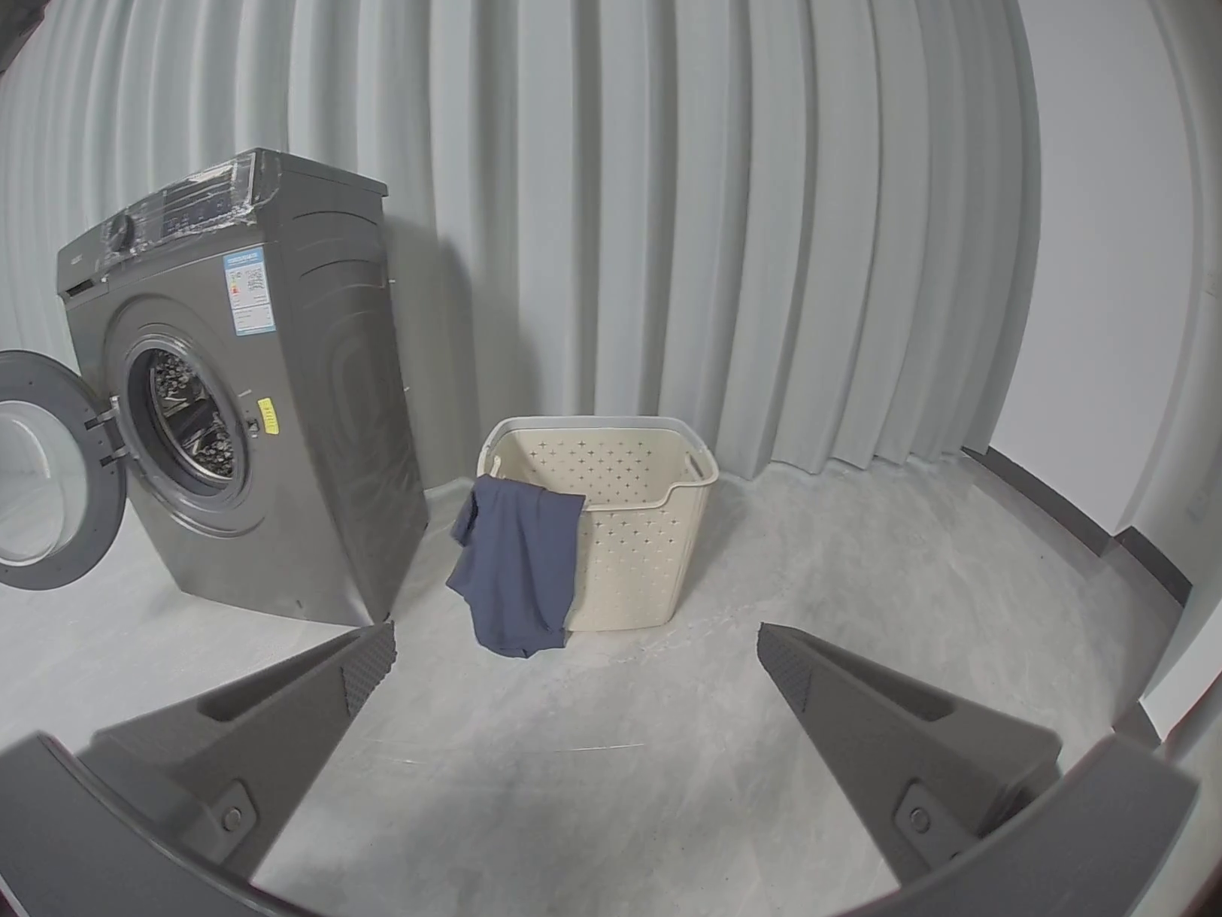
need width of the navy garment seen at (513, 575) -> Maybe 19.2 cm.
Which one is more in the foreground, the basket seen at (643, 475) or the navy garment seen at (513, 575)? -> It's the navy garment.
